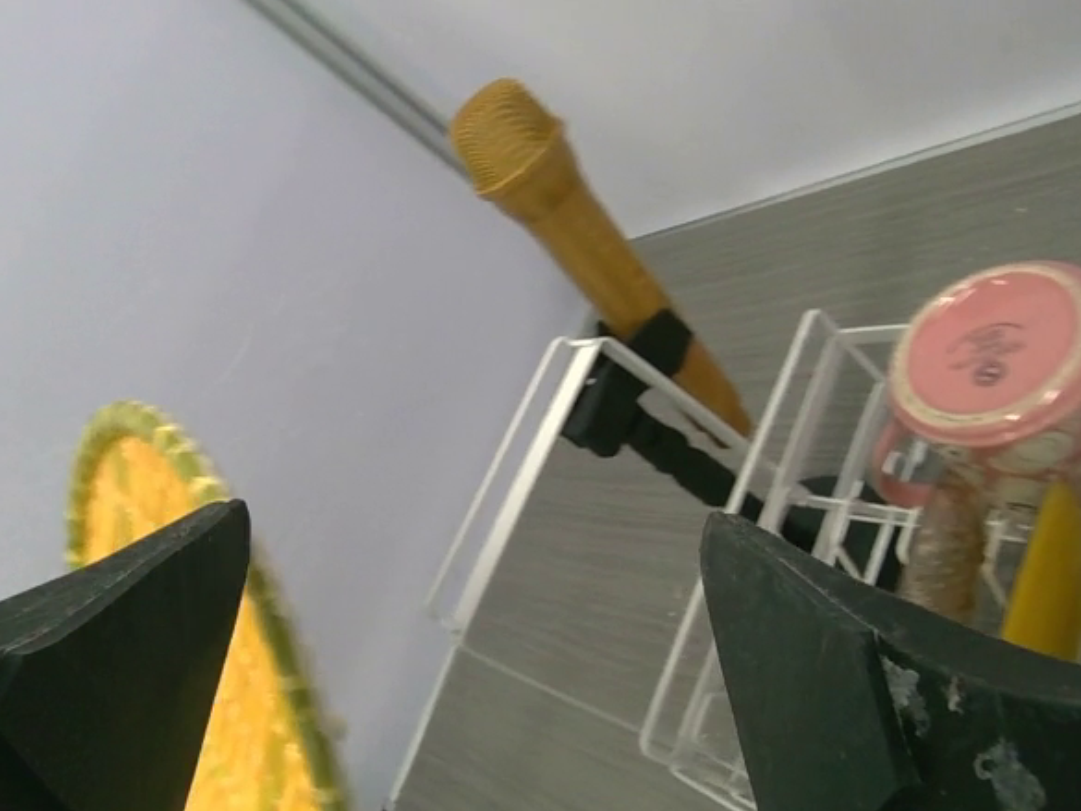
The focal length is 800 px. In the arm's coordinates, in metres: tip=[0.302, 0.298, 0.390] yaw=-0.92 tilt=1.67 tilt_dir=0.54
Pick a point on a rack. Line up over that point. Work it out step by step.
Rack: pixel (529, 475)
Going straight down, the gripper lands: below the image
Error right in the image ≈ -0.093 m
Error up in the image ≈ 0.158 m
Image right, in the arm's axes = (cos(yaw), sin(yaw)) = (cos(-0.92), sin(-0.92)) = (0.606, -0.796)
Image up, in the arm's axes = (-sin(yaw), cos(yaw)) = (0.796, 0.606)
Move = error right · image right + error up · image up = -0.093 · (0.606, -0.796) + 0.158 · (0.796, 0.606) = (0.069, 0.170) m
Target = tip + move = (0.302, 0.298) + (0.069, 0.170) = (0.371, 0.468) m
Length of the move = √(0.069² + 0.170²) = 0.183 m
Lined up to begin with (within 0.02 m)? 0.183 ≥ 0.02, so no
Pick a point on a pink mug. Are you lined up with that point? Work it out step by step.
Pink mug: pixel (1028, 364)
Going straight down, the gripper lands: below the image
Error right in the image ≈ 0.085 m
Error up in the image ≈ 0.146 m
Image right, in the arm's axes = (cos(yaw), sin(yaw)) = (cos(-0.92), sin(-0.92)) = (0.606, -0.796)
Image up, in the arm's axes = (-sin(yaw), cos(yaw)) = (0.796, 0.606)
Move = error right · image right + error up · image up = 0.085 · (0.606, -0.796) + 0.146 · (0.796, 0.606) = (0.168, 0.021) m
Target = tip + move = (0.302, 0.298) + (0.168, 0.021) = (0.470, 0.319) m
Length of the move = √(0.168² + 0.021²) = 0.169 m
Lined up (within 0.02 m)? 0.169 ≥ 0.02, so no
